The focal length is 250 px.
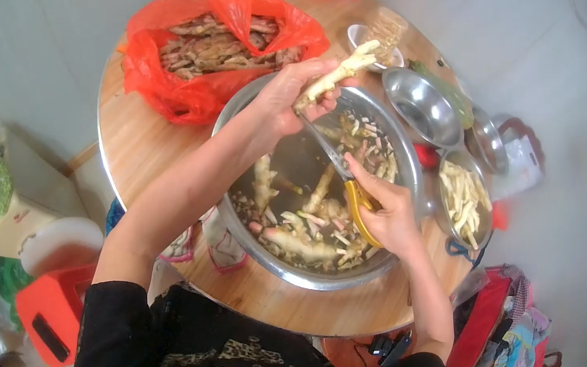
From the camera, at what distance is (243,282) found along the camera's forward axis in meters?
0.376

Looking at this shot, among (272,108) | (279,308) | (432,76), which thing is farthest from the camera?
(432,76)

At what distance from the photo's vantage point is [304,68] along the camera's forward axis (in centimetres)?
26.8

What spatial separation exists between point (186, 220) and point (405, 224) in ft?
0.871

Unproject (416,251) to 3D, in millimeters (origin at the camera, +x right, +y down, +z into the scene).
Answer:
(170, 93, 296)

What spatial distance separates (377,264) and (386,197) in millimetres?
136

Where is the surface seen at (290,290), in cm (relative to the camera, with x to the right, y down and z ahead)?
(-0.3, 18.5, 39.5)

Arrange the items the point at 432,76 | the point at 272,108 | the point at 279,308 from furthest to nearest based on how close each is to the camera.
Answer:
the point at 432,76, the point at 279,308, the point at 272,108

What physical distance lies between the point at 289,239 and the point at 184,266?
180 millimetres

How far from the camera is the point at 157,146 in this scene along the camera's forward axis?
403mm

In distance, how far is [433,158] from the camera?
592 millimetres

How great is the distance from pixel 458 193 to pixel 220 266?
54.1cm

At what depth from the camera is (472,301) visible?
3.894ft

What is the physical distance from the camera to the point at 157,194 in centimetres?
22.5

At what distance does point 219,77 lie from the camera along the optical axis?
386mm

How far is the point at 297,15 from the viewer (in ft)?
1.294

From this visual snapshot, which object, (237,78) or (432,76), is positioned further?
(432,76)

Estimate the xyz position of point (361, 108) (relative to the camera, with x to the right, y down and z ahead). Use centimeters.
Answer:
(13.9, -14.9, 46.5)

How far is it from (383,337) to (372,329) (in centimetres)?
43.7

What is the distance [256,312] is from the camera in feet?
1.207

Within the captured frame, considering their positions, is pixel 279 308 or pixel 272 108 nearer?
pixel 272 108

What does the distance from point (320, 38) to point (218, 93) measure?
0.236 m
